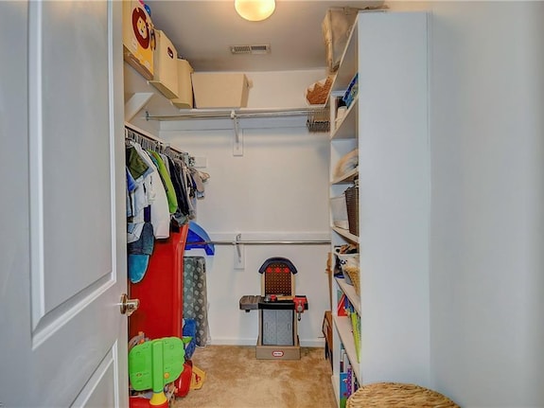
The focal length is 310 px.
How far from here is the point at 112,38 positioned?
92 cm

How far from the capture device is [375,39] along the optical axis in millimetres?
1197

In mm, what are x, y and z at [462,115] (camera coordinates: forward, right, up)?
(1011, 620, 290)

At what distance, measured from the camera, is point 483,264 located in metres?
0.92

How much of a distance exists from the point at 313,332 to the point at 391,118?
7.15 feet

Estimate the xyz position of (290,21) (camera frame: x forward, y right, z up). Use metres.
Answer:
(2.07, 0.13, 1.22)

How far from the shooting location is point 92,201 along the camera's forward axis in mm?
756

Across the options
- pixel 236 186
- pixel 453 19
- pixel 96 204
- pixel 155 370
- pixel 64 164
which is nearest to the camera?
pixel 64 164

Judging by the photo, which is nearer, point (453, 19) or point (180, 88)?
point (453, 19)

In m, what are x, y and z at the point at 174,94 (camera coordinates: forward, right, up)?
(2.21, -0.70, 0.78)

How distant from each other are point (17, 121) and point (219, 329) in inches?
106

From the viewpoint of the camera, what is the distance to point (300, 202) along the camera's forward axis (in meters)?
2.82

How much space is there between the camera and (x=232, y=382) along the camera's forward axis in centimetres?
221

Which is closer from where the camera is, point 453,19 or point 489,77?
point 489,77

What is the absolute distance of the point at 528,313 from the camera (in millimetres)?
765

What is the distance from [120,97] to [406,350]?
1.37 metres

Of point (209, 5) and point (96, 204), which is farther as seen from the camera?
point (209, 5)

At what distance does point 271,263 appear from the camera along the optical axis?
8.82 ft

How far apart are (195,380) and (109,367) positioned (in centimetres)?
153

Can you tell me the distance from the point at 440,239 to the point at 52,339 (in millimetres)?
1173

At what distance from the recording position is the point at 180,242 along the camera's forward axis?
6.56 ft

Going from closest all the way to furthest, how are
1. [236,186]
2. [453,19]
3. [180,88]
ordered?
[453,19], [180,88], [236,186]

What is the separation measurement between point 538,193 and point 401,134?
544mm
